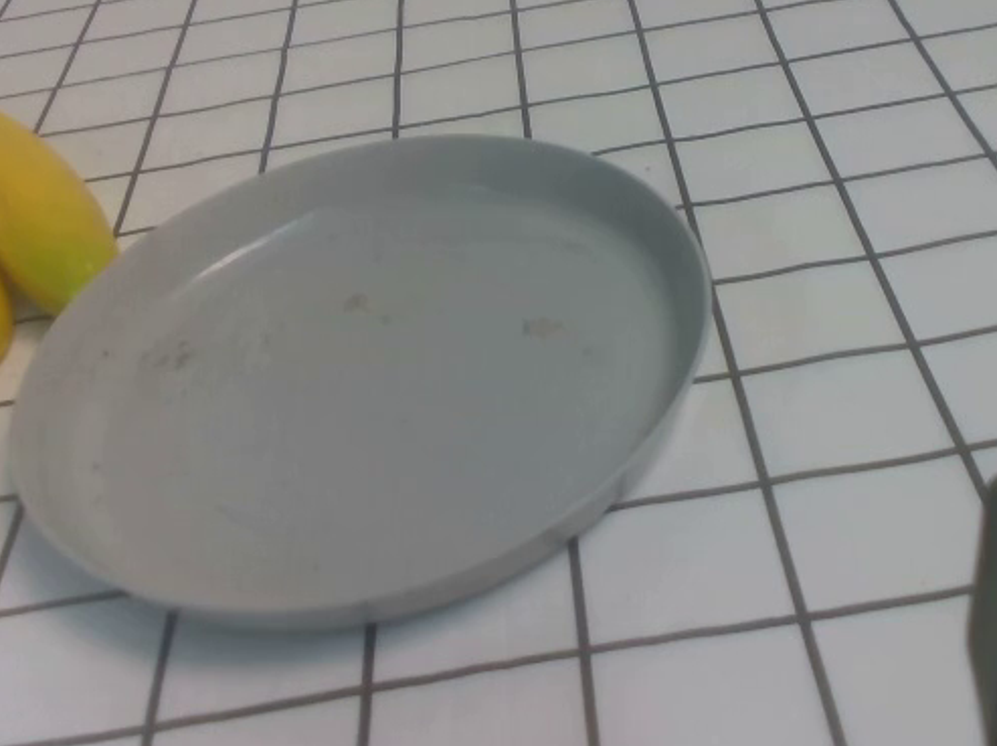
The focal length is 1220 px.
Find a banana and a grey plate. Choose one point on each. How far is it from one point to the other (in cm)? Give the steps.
Banana: at (33, 213), depth: about 38.6 cm
Grey plate: at (389, 366), depth: about 34.9 cm
Gap across the image: about 12.6 cm
Depth gap = 38.6 - 34.9 = 3.7 cm
Distance = sqrt(gap across the image^2 + depth gap^2) = sqrt(12.6^2 + 3.7^2) = 13.1 cm
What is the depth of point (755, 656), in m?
0.264
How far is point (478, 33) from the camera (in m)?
0.502
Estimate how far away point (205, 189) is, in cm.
44.1
